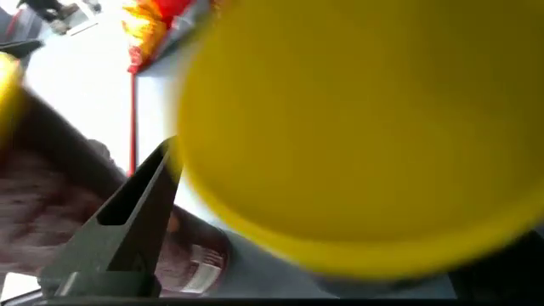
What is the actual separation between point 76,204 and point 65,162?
17 mm

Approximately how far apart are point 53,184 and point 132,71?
36.1cm

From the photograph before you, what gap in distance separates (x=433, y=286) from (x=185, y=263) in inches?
6.83

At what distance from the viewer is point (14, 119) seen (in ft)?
0.299

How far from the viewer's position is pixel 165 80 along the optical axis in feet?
1.295

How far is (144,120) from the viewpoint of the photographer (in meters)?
0.363

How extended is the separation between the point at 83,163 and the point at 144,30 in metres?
0.352

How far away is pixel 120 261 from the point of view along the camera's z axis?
7.2 cm

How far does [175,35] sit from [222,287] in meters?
0.373

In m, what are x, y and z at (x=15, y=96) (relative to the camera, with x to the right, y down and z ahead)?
(-0.086, -0.019, 0.093)

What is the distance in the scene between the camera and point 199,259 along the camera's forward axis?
202 mm

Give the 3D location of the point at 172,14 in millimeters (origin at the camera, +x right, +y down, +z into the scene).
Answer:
(-146, -207, 416)

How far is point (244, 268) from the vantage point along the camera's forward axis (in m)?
0.244

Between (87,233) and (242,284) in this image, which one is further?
(242,284)

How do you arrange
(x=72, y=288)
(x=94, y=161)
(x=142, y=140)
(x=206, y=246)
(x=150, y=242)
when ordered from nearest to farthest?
1. (x=72, y=288)
2. (x=150, y=242)
3. (x=94, y=161)
4. (x=206, y=246)
5. (x=142, y=140)

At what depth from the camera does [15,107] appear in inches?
3.62

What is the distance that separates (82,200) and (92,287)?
0.064 m

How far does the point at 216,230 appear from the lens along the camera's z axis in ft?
0.820

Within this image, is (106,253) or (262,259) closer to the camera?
(106,253)

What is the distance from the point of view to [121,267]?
71 mm

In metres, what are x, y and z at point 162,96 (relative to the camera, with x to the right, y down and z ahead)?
(-0.147, -0.076, 0.378)

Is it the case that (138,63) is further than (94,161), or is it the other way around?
(138,63)

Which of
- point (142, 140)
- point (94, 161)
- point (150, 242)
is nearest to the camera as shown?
point (150, 242)
